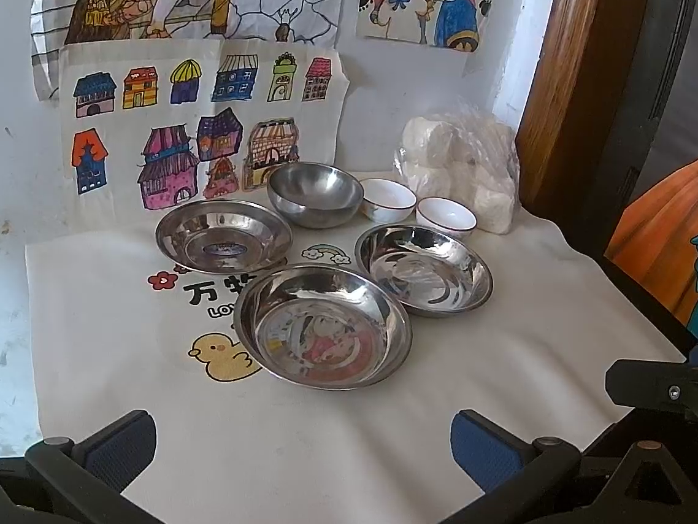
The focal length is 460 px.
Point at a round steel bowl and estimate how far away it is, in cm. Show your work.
Pixel: (320, 325)
Edge pixels: (235, 305), (409, 348)
Size in the image = sqrt((409 - 235)^2 + (348 - 305)^2) = 179 px
Physical size: about 16.5 cm
Distance = focal length * physical size / size in the image = 460 * 16.5 / 179 = 42.4 cm
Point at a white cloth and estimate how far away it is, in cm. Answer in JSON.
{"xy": [259, 455], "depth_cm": 33.8}
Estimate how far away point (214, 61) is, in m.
0.469
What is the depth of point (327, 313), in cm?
46.7
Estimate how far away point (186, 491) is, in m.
0.307
